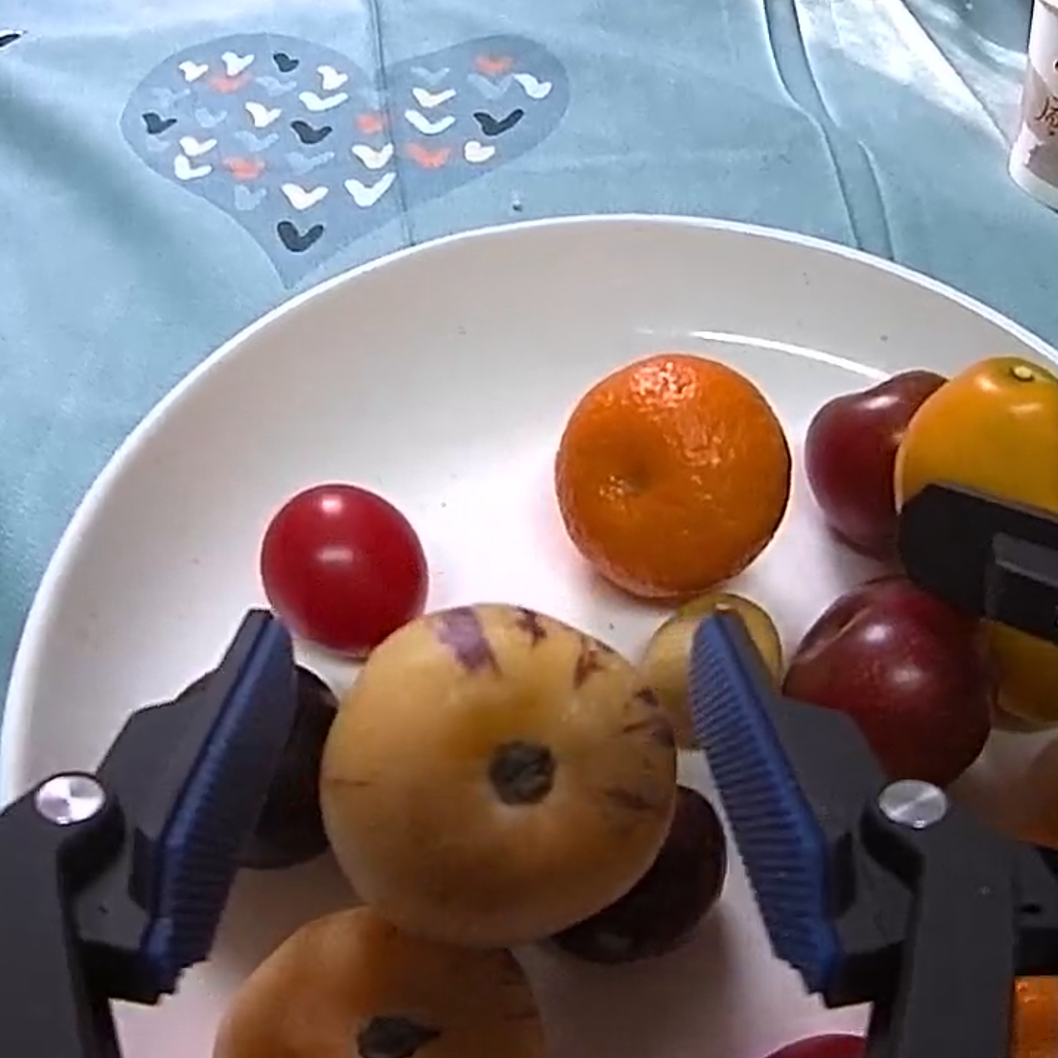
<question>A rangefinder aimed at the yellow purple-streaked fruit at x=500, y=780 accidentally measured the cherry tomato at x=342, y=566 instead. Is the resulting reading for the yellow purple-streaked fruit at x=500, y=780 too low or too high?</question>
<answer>too high</answer>
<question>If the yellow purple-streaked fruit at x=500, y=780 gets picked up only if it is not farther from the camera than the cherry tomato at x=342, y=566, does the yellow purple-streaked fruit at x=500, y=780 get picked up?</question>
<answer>yes</answer>
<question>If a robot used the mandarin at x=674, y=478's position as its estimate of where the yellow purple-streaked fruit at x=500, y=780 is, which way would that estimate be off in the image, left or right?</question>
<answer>right</answer>
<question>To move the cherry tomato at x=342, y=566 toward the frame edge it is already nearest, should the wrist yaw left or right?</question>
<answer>right</answer>
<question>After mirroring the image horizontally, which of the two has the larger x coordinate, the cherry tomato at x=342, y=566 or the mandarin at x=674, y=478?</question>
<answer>the cherry tomato</answer>
